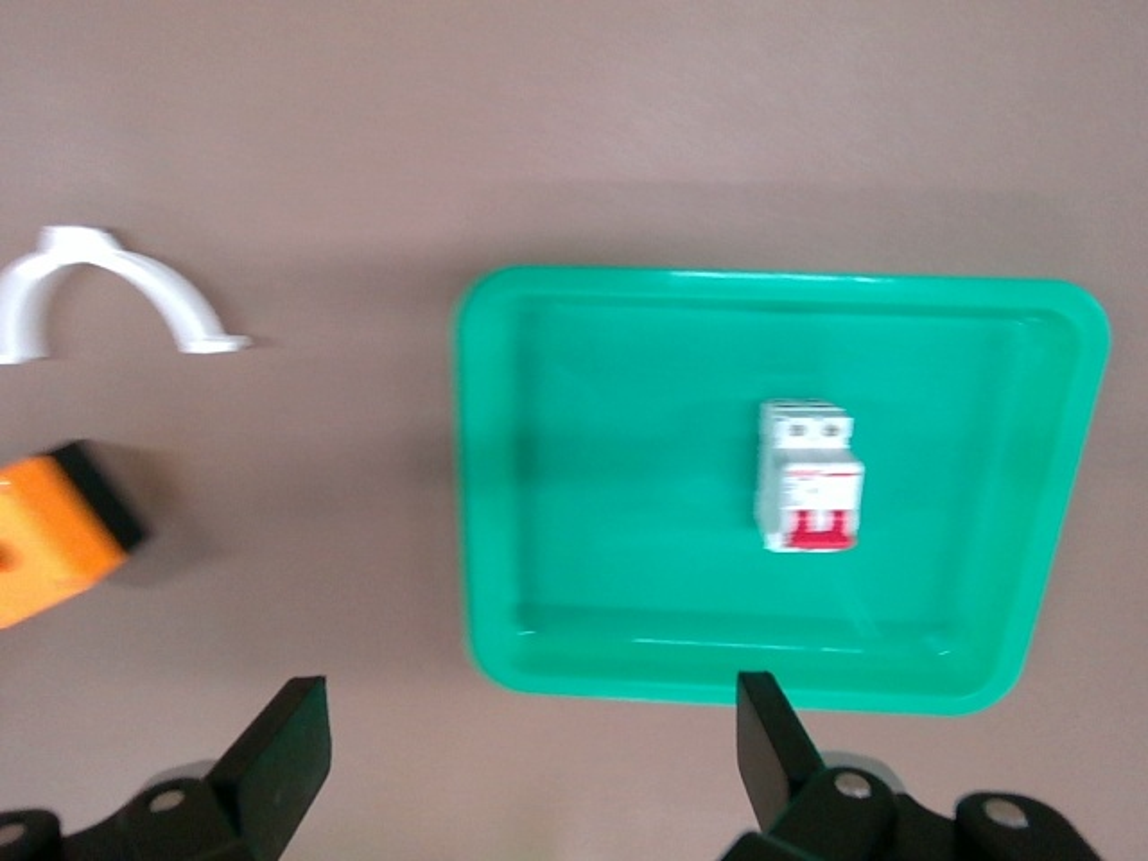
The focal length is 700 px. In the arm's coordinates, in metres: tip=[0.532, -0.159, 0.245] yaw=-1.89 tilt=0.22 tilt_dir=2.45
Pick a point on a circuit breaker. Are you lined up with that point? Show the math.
Circuit breaker: at (811, 474)
Spot straight below the gripper: (589, 399)
Error right in the image ≈ 0.112 m
Error up in the image ≈ -0.020 m
Image right, in the arm's axes = (cos(yaw), sin(yaw)) = (cos(-1.89), sin(-1.89)) = (-0.314, -0.949)
Image up, in the arm's axes = (-sin(yaw), cos(yaw)) = (0.949, -0.314)
Move = error right × image right + error up × image up = 0.112 × (-0.314, -0.949) + (-0.020) × (0.949, -0.314) = (-0.054, -0.100) m
New position = tip + move = (0.532, -0.159) + (-0.054, -0.100) = (0.478, -0.259) m
Distance to move = √((-0.054)² + (-0.100)²) = 0.114 m
Lined up (within 0.02 m)? 0.114 ≥ 0.02, so no
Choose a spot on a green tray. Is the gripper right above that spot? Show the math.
Green tray: at (623, 582)
Spot straight below the gripper: (589, 399)
Error right in the image ≈ 0.020 m
Error up in the image ≈ -0.120 m
Image right, in the arm's axes = (cos(yaw), sin(yaw)) = (cos(-1.89), sin(-1.89)) = (-0.314, -0.949)
Image up, in the arm's axes = (-sin(yaw), cos(yaw)) = (0.949, -0.314)
Move = error right × image right + error up × image up = 0.020 × (-0.314, -0.949) + (-0.120) × (0.949, -0.314) = (-0.120, 0.019) m
New position = tip + move = (0.532, -0.159) + (-0.120, 0.019) = (0.412, -0.140) m
Distance to move = √((-0.120)² + 0.019²) = 0.121 m
Lined up (within 0.02 m)? 0.121 ≥ 0.02, so no
